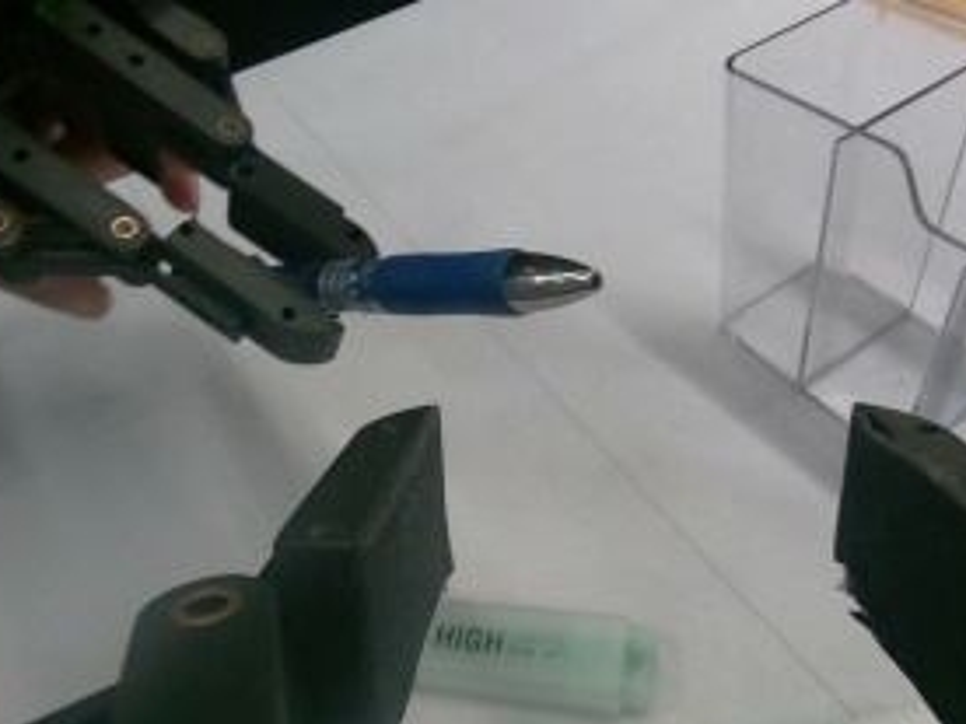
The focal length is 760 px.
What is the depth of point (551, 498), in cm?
24.4
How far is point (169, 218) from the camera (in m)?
0.366
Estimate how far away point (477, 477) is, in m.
0.253
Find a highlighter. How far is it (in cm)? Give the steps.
Position in the image: (537, 652)
Endpoints: (533, 703), (547, 610)
Apparent span = √((547 − 533)² + (703 − 610)²) = 94 px
Real span ≈ 2.4 cm
Depth = focal length × real span ÷ apparent span = 760 × 2.4 ÷ 94 = 19.4 cm
